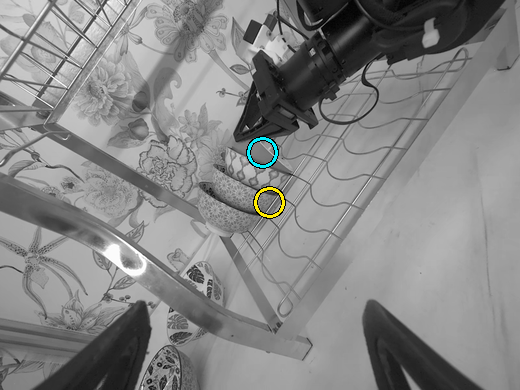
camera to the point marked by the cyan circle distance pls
30.3 cm.
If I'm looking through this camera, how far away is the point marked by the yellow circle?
33.9 cm.
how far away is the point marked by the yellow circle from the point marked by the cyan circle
7.7 cm.
